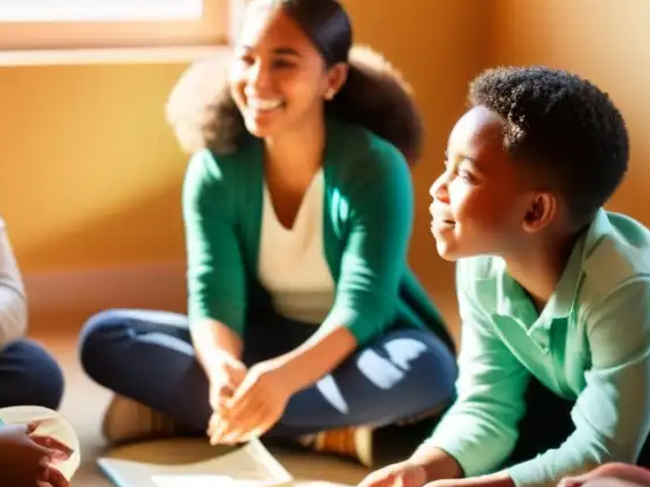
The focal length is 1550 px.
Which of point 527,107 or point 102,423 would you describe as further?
point 102,423

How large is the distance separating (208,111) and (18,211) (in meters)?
1.03

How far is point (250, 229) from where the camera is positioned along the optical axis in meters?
2.47

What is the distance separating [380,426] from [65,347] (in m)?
1.01

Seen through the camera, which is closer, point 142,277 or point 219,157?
point 219,157

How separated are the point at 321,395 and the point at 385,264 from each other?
0.73 ft

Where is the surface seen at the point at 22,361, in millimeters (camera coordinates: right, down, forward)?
(-478, 187, 2432)

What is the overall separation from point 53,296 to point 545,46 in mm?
1294

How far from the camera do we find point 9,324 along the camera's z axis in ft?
7.89

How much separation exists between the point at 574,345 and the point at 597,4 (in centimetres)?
176

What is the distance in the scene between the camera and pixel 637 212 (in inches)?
135

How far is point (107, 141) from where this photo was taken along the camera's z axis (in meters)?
3.46

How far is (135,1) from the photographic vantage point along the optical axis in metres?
3.61

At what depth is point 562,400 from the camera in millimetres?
2126

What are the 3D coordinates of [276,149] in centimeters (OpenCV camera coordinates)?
(-8, -15, 247)

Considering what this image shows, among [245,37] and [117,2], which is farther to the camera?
[117,2]

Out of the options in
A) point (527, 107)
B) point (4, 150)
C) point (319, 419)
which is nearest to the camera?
point (527, 107)

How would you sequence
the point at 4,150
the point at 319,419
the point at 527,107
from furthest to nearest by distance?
1. the point at 4,150
2. the point at 319,419
3. the point at 527,107

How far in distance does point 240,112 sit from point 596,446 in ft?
2.90

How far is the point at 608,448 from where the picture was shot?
1.88m

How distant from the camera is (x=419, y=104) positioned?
12.6 feet

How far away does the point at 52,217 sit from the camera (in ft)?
11.2

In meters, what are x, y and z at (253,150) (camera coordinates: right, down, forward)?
(-0.11, -0.15, 2.48)
